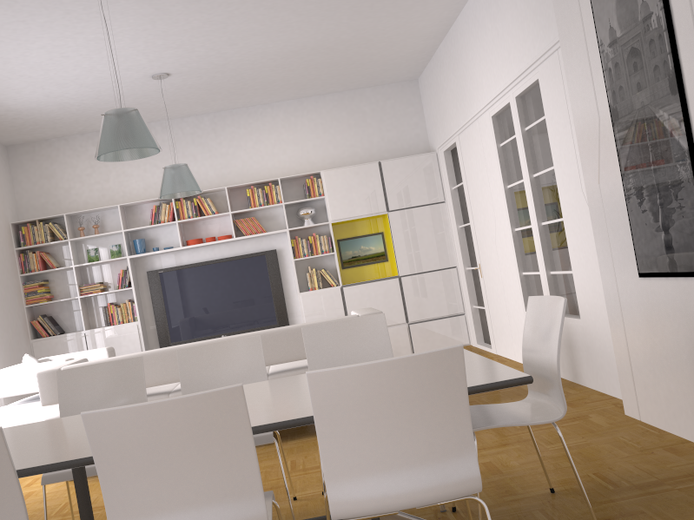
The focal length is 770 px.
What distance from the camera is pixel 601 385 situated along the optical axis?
564cm

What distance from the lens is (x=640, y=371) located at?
455 centimetres

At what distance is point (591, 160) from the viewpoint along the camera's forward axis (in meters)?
4.73

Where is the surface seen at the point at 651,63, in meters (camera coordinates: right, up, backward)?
(1.48, 0.96, -3.81)

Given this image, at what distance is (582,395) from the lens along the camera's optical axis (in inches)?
223

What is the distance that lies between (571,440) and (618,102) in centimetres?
193

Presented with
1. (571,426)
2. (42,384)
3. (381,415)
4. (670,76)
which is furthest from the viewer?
(42,384)

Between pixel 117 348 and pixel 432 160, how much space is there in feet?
15.0

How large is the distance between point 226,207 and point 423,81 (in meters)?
2.99

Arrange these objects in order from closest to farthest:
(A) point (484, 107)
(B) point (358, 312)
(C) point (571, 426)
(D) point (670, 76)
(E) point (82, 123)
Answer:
(D) point (670, 76)
(C) point (571, 426)
(B) point (358, 312)
(A) point (484, 107)
(E) point (82, 123)

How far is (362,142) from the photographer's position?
33.1 ft

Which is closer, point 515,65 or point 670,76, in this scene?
point 670,76

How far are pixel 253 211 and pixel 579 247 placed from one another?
5122mm

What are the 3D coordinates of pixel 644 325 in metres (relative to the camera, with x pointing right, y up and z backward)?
(1.68, -0.37, -4.39)

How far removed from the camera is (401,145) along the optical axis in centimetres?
1011

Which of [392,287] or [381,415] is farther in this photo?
[392,287]

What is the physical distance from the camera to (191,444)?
88.2 inches

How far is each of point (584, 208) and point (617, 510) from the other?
2.60 meters

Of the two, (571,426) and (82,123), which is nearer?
(571,426)

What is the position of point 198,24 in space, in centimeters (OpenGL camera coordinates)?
(-128, 203, -663)

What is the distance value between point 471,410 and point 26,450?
6.15ft

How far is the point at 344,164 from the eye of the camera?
10048 millimetres

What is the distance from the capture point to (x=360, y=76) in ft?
31.0
